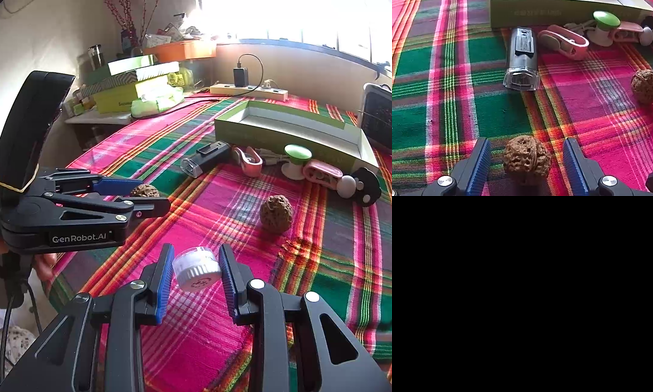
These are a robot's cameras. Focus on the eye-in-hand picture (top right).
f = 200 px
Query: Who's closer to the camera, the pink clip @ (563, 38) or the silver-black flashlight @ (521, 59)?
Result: the silver-black flashlight
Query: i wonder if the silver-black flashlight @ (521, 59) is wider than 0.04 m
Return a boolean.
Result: false
